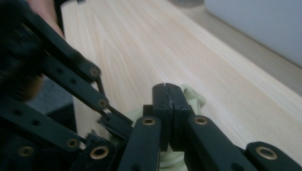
**Question:** The surface at (266, 8) nearer to the lens than the surface at (255, 39)? Answer yes or no.
**Answer:** Yes

**Question:** which one closer to camera, the surface at (26, 162) or the surface at (206, 113)? Reply in plain English.
**Answer:** Looking at the surface at (26, 162) and the surface at (206, 113), the camera sits closer to the surface at (26, 162).

**Question:** depth from camera for the surface at (145, 7)
Reply in plain English.
**Answer:** The distance between the camera and the surface at (145, 7) comes out to 31.6 cm.

**Question:** How far into the scene is the surface at (297, 80), counting from the camera? Reply in plain English.
**Answer:** The surface at (297, 80) lies at roughly 16.1 cm from the camera.

**Question:** How far off is the surface at (284, 68) from whoever took this picture? Reply in plain English.
**Answer:** The range from the camera to the surface at (284, 68) is 17.2 cm.

**Question:** what is distance between the surface at (284, 68) and the surface at (26, 162)
Reply in plain English.
**Answer:** Taking depth into account, the surface at (284, 68) and the surface at (26, 162) are 23.6 cm apart.

